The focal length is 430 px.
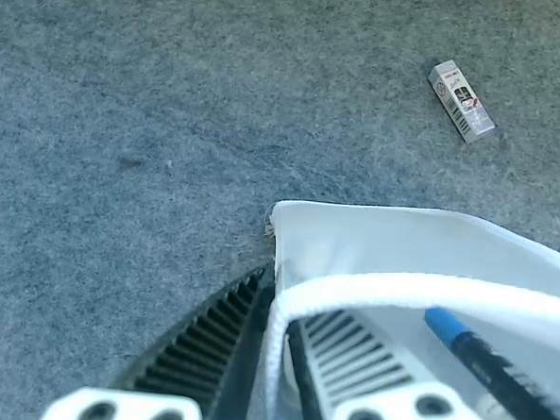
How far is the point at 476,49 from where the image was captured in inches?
12.59

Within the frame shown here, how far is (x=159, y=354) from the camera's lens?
0.093 m

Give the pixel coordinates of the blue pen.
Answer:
(464, 336)

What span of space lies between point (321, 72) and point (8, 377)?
288 millimetres

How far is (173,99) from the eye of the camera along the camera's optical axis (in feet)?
1.029

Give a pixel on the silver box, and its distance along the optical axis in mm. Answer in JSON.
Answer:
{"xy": [462, 99], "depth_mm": 293}

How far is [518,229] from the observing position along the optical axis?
28.0 cm

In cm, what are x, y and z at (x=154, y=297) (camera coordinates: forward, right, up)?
(27.4, -8.0, -5.6)

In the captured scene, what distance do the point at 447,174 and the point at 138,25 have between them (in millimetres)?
256

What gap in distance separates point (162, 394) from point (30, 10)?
14.29 inches

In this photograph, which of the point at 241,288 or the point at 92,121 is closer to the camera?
the point at 241,288

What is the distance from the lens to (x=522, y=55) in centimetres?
31.8

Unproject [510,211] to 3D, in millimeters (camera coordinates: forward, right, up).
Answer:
(284, 154, -1)

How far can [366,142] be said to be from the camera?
30.0 centimetres

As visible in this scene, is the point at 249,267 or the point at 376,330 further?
the point at 249,267

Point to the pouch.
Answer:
(383, 241)

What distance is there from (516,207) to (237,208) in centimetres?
18.8

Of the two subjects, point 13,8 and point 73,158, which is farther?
point 13,8

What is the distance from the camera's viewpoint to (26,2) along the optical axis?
34.0 cm

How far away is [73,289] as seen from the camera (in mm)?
277
